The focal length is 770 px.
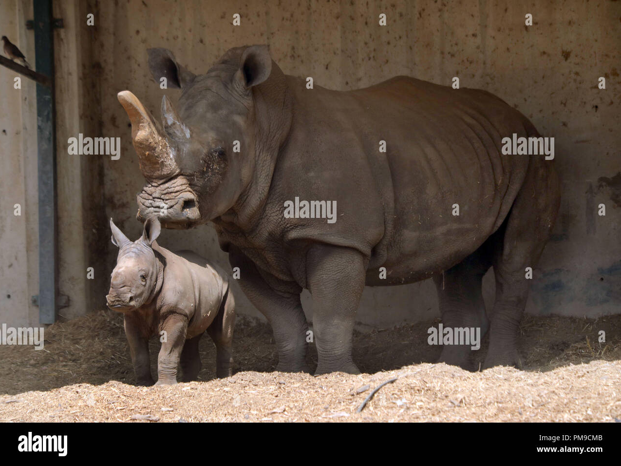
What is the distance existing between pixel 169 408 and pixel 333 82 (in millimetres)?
4834

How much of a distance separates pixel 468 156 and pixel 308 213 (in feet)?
6.07

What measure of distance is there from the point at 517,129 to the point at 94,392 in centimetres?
435

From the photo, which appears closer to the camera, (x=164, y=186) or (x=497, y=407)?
(x=497, y=407)

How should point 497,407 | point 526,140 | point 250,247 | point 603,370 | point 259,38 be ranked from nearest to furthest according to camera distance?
point 497,407, point 603,370, point 250,247, point 526,140, point 259,38

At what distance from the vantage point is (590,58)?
7712 mm

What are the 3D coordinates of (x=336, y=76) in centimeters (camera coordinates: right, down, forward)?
(28, -168, 835)

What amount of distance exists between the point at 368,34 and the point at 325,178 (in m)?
3.16

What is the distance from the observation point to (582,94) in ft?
25.5

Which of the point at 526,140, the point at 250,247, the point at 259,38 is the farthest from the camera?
the point at 259,38

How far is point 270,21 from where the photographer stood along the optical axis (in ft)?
27.6

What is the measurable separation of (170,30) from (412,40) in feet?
8.74

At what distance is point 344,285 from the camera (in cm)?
562

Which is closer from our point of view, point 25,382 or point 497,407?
point 497,407

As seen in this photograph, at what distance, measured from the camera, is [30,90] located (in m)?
8.19

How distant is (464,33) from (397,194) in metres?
2.80

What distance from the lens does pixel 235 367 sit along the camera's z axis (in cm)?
732

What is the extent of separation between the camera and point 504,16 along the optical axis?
7926 millimetres

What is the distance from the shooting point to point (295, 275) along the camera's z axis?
5.94 metres

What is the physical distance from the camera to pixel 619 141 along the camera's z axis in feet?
25.1

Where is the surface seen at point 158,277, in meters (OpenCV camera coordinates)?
(-1.15, 0.33, 5.83)

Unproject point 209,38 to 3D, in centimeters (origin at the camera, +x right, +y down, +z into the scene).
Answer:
(-111, -213, 851)
